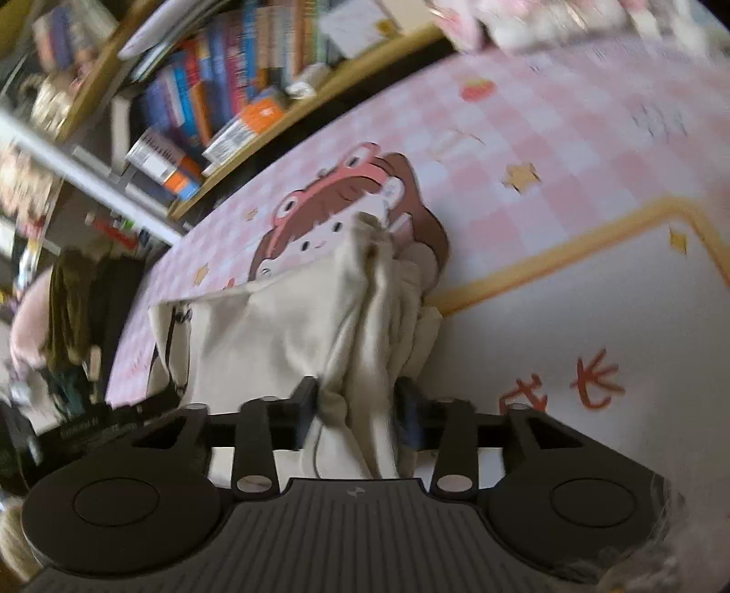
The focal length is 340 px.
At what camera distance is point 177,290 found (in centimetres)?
46.8

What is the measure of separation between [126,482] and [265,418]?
42 mm

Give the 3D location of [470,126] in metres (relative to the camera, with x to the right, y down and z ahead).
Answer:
(0.097, -0.150, 0.247)

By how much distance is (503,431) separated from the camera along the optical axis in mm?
81

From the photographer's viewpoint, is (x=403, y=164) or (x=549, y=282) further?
(x=403, y=164)

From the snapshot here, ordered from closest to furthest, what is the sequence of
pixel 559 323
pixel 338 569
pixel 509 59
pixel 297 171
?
pixel 338 569 → pixel 559 323 → pixel 509 59 → pixel 297 171

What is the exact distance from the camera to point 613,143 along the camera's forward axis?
0.524ft

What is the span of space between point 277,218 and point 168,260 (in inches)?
13.42

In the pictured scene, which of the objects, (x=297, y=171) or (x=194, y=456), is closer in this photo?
(x=194, y=456)

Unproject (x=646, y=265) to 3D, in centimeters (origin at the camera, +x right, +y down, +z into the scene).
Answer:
(14.9, -2.0, 12.6)

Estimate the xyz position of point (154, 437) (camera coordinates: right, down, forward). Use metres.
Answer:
(-0.049, 0.033, 0.069)

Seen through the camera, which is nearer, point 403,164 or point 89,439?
point 89,439

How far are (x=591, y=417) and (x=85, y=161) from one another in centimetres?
73.9

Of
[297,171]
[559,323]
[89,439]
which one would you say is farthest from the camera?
[297,171]

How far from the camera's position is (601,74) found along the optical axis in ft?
0.598

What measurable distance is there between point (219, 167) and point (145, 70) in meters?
0.213

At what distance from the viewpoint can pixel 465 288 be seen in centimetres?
18.9

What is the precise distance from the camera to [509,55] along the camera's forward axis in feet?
0.854

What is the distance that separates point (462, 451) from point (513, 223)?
0.161 m

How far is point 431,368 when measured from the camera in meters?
0.179

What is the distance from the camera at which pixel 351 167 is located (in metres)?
0.322

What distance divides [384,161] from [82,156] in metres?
0.565

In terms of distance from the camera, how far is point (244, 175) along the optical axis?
54.7 cm
